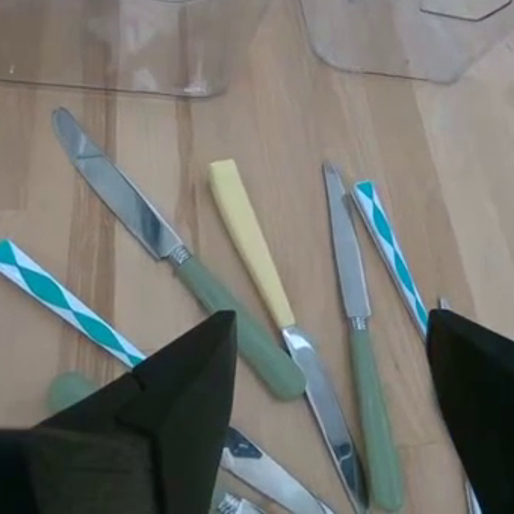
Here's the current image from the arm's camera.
If the two vertical halves of the frame changed places, would the blue-patterned handle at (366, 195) be found to the right of the centre line?
No.
Should a person facing the camera turn left to look at the blue-patterned handle?
Yes.
